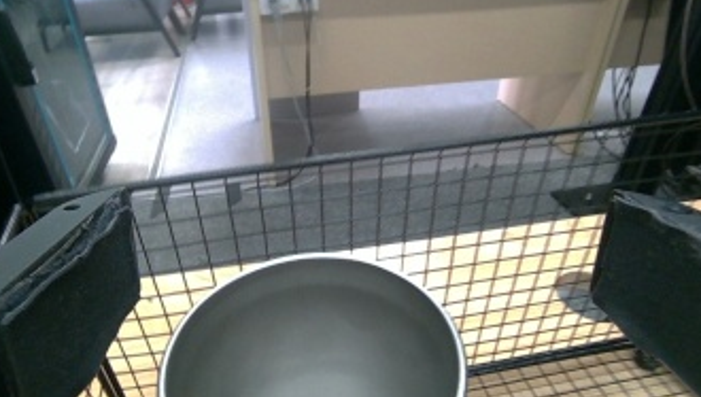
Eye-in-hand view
The camera is separated from the point at (173, 145) by 181.9 cm.
The picture puts the point at (417, 364) at a depth of 15.8 cm.
From the viewpoint of this photo, the point at (86, 145) is 151.3 cm away.
The distance from the camera to the point at (190, 338) is 14.7 cm.
From where the picture was taken, the point at (262, 294) is about 16.5 cm away.
